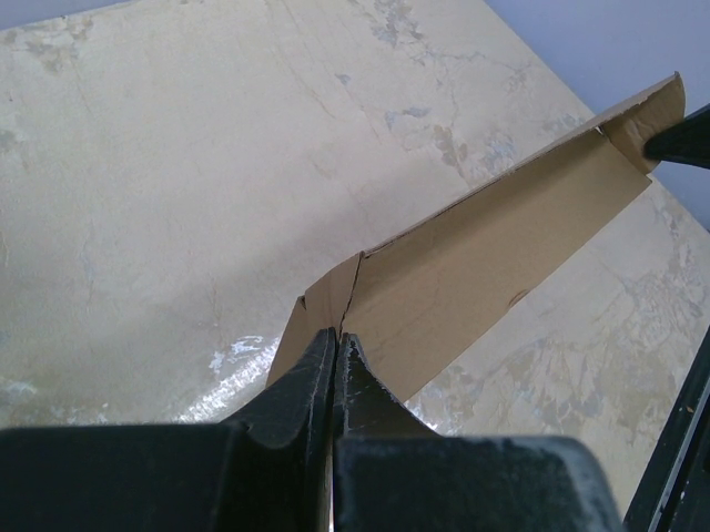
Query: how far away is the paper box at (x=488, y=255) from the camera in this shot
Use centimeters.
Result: 21.9 centimeters.
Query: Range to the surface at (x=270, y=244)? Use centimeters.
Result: 38.3 centimeters.
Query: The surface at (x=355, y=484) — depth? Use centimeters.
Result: 3.1 centimeters.
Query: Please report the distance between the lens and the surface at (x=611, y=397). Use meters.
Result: 0.447 meters.
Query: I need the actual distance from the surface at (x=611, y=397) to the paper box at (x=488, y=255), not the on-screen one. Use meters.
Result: 0.332 meters.
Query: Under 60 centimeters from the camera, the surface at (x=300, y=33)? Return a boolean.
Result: True
